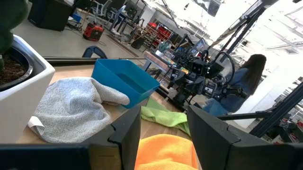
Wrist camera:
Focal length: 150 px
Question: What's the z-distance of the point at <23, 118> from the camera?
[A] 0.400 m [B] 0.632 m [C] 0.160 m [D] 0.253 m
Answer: C

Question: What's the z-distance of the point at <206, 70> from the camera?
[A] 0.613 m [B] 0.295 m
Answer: A

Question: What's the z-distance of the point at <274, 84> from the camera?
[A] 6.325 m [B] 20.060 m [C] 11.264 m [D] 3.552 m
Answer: D

